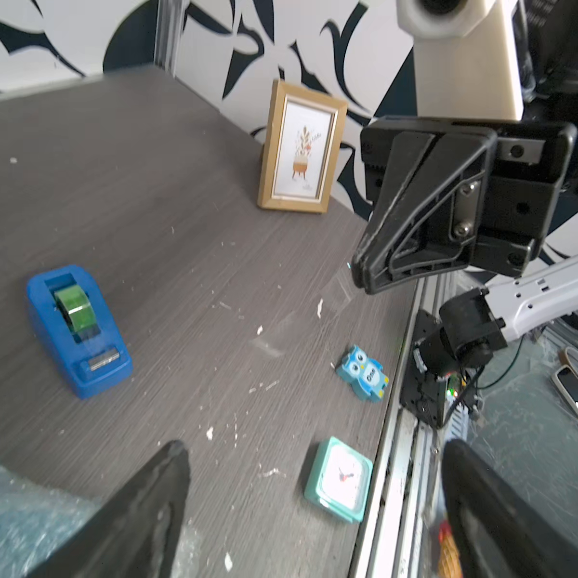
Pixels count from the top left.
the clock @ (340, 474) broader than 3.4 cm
Yes

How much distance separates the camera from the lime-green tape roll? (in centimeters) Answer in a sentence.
That's 30.4 cm.

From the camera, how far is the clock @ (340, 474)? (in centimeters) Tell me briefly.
35.8 cm, roughly.

